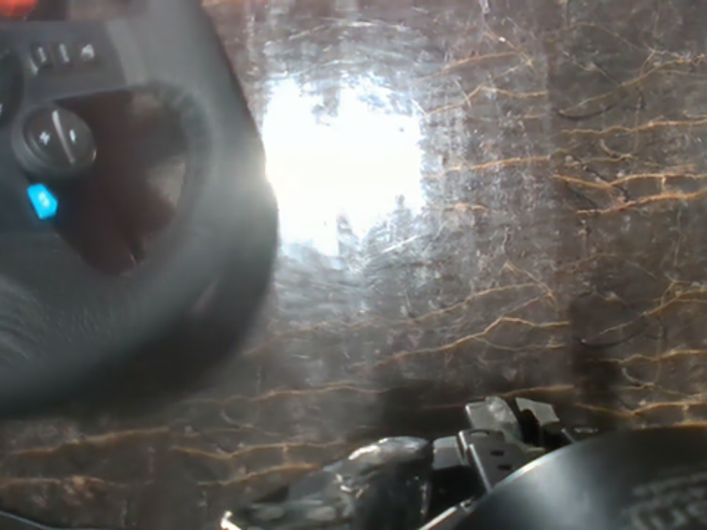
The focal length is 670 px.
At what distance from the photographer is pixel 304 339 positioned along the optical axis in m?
0.428

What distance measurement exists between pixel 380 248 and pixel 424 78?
112 mm

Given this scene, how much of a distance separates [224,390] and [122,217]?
0.126 m

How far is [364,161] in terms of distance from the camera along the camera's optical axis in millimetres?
427

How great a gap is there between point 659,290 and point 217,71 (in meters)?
0.299

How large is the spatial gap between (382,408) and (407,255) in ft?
0.327

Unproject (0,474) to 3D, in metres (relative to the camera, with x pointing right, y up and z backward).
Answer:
(-0.221, -0.132, -0.434)

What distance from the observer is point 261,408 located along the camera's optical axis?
429mm

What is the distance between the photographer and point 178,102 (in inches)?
12.93

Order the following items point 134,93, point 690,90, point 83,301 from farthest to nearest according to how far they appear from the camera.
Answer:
point 690,90, point 134,93, point 83,301

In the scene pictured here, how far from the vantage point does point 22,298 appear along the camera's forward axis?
24.9 cm

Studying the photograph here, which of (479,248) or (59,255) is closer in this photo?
(59,255)

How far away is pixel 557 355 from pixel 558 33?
8.16 inches

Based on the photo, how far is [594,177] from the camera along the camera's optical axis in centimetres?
42.2

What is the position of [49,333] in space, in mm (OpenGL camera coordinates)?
(-109, -25, -246)

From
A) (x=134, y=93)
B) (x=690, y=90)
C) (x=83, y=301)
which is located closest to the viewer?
(x=83, y=301)

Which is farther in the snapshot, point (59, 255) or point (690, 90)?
point (690, 90)

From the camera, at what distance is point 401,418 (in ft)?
1.400

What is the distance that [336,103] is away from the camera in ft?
1.402

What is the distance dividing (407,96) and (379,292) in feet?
0.416

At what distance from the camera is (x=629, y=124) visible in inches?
16.61

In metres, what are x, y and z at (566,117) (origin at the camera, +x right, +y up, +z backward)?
(0.137, 0.095, -0.423)
